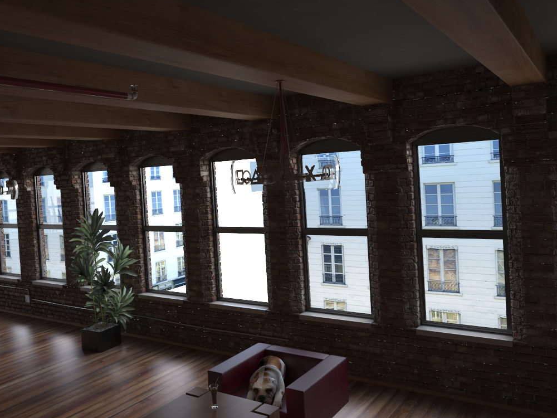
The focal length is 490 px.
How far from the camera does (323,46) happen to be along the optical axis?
3696mm

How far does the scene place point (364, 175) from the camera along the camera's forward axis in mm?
5767

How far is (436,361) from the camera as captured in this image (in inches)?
209

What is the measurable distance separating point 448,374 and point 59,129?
578 centimetres

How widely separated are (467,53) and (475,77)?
0.67 m

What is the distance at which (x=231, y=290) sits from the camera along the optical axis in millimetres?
6994

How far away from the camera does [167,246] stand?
761 centimetres

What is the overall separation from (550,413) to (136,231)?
5.91 metres

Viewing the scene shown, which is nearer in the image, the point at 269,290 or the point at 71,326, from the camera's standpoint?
the point at 269,290

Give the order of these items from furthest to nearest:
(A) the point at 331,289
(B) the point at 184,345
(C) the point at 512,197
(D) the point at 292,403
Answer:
(B) the point at 184,345
(A) the point at 331,289
(C) the point at 512,197
(D) the point at 292,403

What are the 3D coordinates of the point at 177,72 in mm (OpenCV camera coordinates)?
(-893, -1210, 4333)

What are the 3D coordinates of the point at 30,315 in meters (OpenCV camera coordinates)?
(-4.71, 2.02, 9.50)

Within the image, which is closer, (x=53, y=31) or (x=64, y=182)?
(x=53, y=31)

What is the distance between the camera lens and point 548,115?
4478 mm

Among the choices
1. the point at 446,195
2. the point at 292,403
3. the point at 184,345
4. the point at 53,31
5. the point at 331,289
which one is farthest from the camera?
the point at 184,345

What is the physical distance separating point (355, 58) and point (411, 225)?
208 centimetres

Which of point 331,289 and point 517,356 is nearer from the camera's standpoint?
point 517,356

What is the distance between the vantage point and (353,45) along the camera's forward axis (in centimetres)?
371

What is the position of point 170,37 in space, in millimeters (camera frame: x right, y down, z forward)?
(-560, -888, 2512)

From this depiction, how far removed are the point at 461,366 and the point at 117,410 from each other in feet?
12.1

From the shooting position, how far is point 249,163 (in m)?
3.33

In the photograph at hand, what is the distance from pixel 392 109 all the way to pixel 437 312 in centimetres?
226

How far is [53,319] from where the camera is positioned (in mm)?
9126
